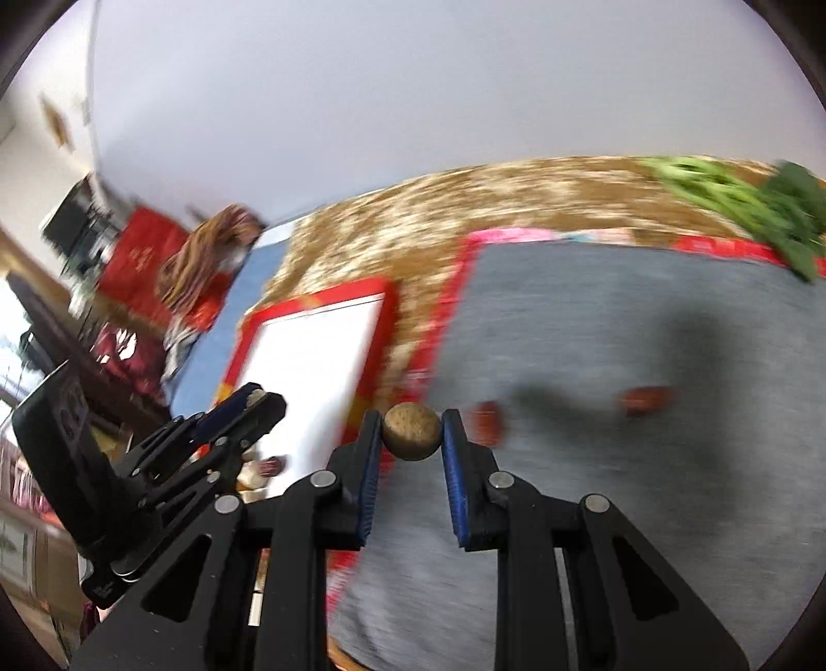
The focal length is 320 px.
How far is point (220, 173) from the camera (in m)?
0.526
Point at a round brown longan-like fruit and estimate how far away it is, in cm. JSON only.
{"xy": [412, 431], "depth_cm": 10.4}
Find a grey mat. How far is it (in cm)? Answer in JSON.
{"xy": [646, 331], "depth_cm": 15.5}
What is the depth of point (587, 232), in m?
0.201
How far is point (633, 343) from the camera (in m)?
0.158
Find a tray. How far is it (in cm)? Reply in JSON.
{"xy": [315, 310], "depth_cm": 35.7}
